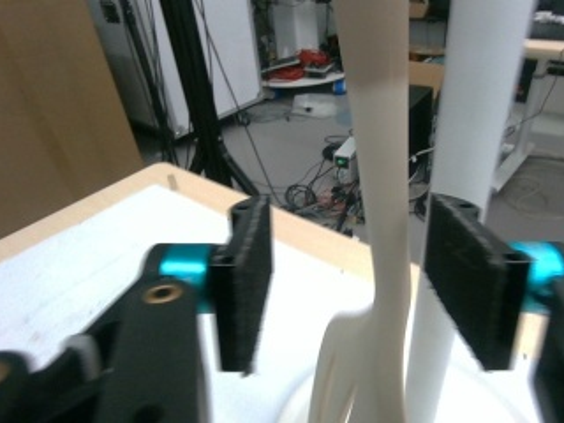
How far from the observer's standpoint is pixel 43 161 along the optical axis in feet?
5.483

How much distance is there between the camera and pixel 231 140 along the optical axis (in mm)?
2380

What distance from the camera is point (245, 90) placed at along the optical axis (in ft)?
8.140

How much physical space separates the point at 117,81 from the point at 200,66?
108.9 cm

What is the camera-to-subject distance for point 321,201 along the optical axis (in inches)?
67.35

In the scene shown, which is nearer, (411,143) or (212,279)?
(212,279)

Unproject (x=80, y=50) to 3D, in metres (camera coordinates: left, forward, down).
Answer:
(0.825, 1.624, -0.663)

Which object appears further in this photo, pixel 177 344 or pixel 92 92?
pixel 92 92

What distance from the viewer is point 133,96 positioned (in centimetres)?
222.7

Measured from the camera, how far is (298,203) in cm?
172.8

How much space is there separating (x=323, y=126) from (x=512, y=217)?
1274 millimetres

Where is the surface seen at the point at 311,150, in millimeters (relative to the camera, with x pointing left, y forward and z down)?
(-167, 2149, -342)

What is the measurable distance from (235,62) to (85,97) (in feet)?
3.154

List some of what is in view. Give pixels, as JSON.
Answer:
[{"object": "pole", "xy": [478, 106]}, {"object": "handle", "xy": [383, 177]}]

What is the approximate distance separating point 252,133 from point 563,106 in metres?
1.754

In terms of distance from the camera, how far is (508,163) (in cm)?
173.1

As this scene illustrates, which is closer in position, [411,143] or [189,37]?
[189,37]

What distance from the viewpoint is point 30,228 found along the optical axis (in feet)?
2.017
